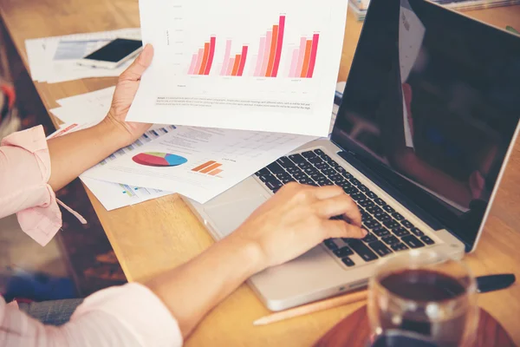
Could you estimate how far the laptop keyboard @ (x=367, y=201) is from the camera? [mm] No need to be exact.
893 millimeters.
